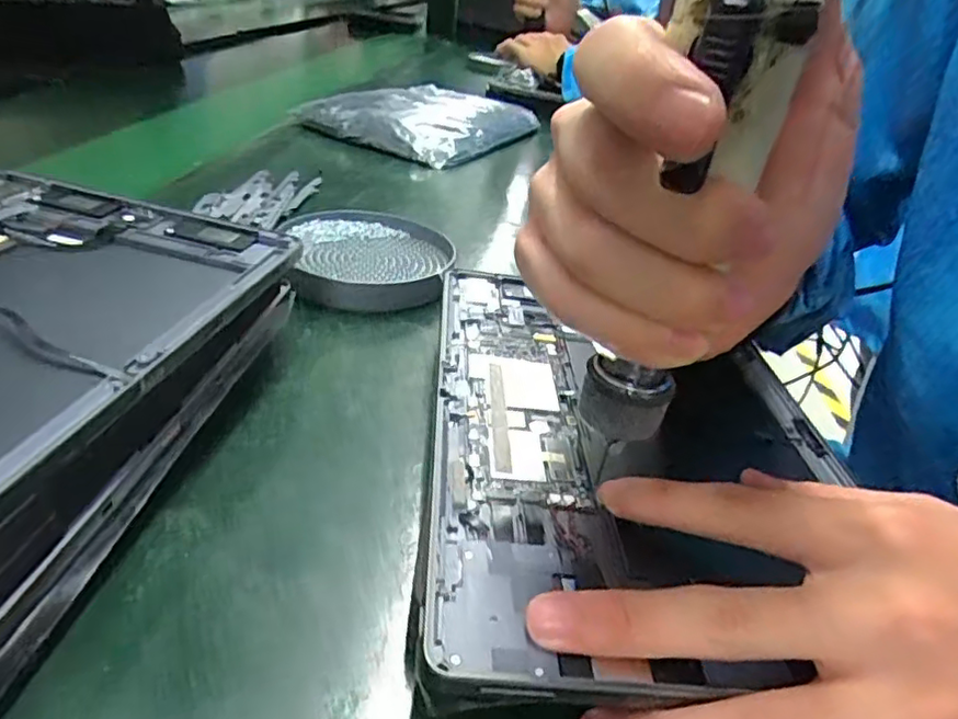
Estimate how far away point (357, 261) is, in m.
0.432
